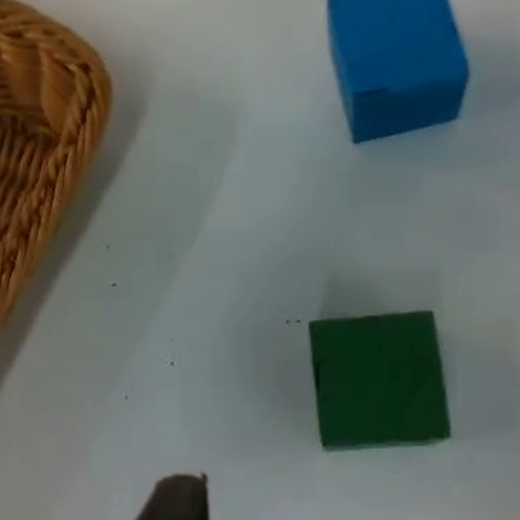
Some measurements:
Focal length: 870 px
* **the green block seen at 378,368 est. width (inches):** 2
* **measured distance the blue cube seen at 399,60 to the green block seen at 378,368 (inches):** 5
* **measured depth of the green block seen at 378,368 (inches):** 13
